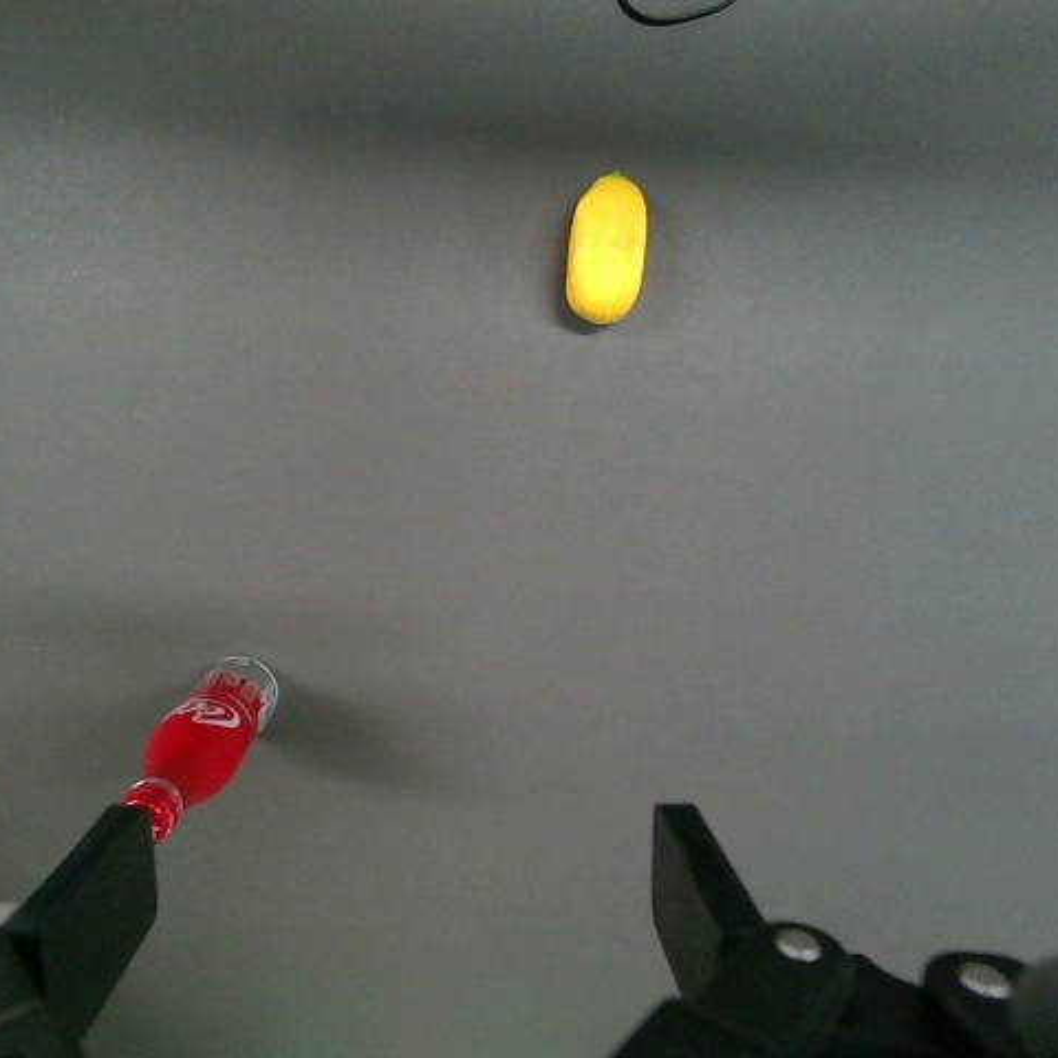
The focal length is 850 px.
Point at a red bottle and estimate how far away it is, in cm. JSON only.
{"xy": [195, 754], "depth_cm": 46.4}
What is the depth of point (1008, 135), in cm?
54.1
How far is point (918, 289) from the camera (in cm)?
55.5
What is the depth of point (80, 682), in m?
0.60
